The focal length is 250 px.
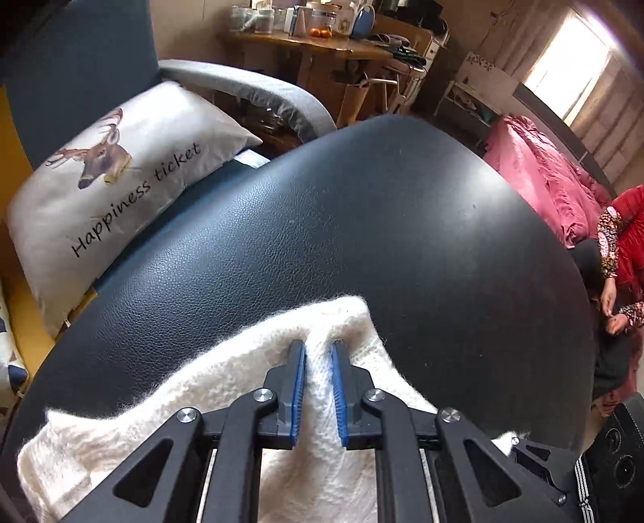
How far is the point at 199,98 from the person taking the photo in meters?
0.373

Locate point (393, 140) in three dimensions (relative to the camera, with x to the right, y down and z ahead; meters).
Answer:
(0.102, -0.186, 0.280)

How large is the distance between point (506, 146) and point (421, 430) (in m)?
1.704

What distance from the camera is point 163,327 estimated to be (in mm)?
127

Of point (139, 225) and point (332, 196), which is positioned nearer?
point (332, 196)

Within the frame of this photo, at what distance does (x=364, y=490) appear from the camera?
9.5cm

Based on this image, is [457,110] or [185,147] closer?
[185,147]

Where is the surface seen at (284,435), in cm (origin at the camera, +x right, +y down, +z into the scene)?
(-0.9, 4.7, 6.4)

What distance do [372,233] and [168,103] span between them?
47.1cm

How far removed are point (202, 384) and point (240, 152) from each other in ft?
1.640

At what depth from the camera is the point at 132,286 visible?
136 mm

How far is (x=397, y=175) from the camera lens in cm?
23.9

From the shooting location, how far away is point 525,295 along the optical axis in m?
0.196

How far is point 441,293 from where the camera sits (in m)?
0.174

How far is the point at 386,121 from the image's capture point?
312mm

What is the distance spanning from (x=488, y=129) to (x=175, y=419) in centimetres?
260.0

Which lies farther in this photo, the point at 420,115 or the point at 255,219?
the point at 420,115

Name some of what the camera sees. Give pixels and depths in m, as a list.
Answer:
- black leather tabletop (362, 225): 0.193 m
